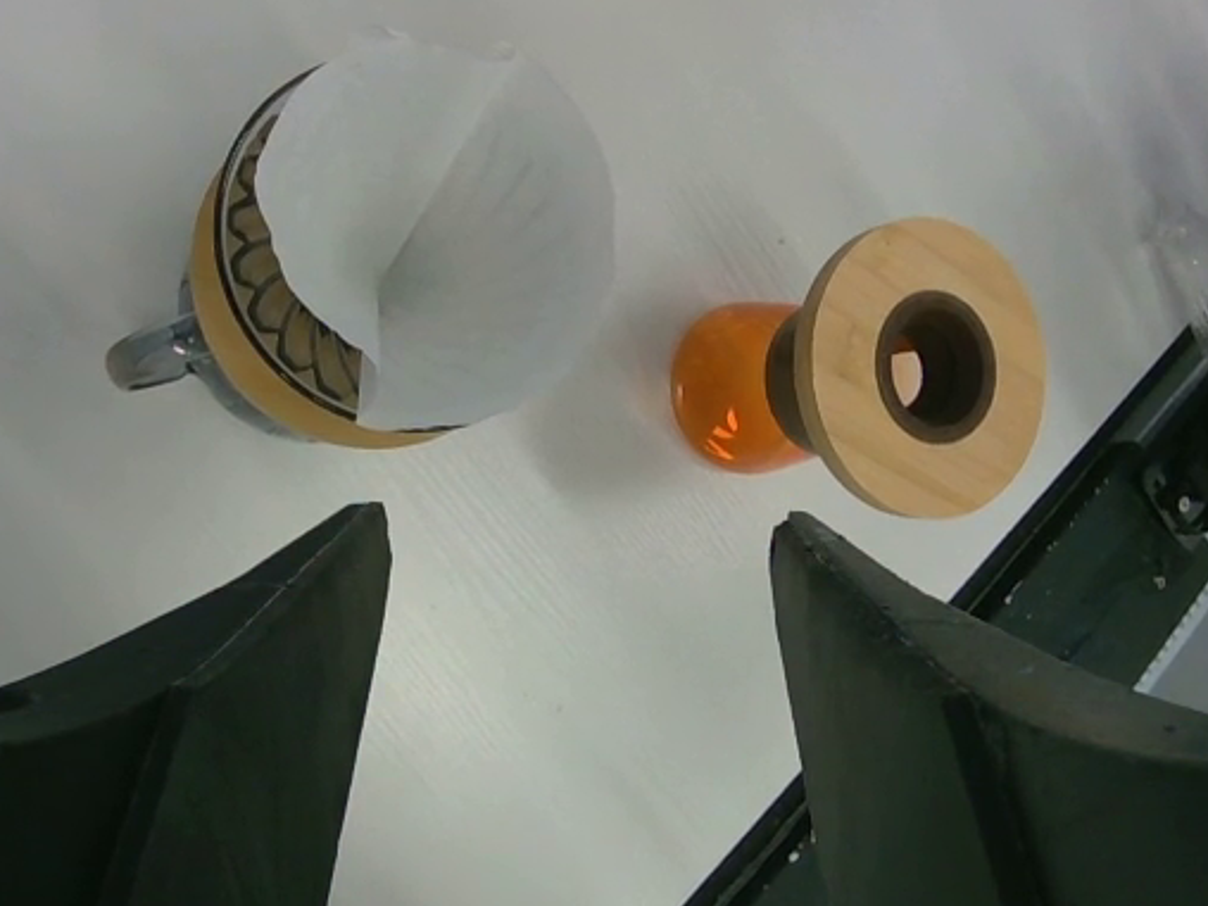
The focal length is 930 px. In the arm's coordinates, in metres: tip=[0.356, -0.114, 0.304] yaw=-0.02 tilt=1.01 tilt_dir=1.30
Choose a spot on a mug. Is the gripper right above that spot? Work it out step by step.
Mug: at (241, 334)
Spot straight below the gripper: (350, 518)
Offset right in the image ~ -0.050 m
Offset up in the image ~ 0.052 m
Image right, in the arm's axes = (cos(yaw), sin(yaw)) = (cos(-0.02), sin(-0.02)) = (1.000, -0.020)
Image up, in the arm's axes = (-sin(yaw), cos(yaw)) = (0.020, 1.000)
Move = offset right * image right + offset up * image up = -0.050 * (1.000, -0.020) + 0.052 * (0.020, 1.000) = (-0.049, 0.053) m
Goal = tip + move = (0.356, -0.114) + (-0.049, 0.053) = (0.307, -0.061) m
Distance to move = sqrt((-0.049)**2 + 0.053**2) = 0.072 m
Lined up (within 0.02 m)? 0.072 >= 0.02, so no
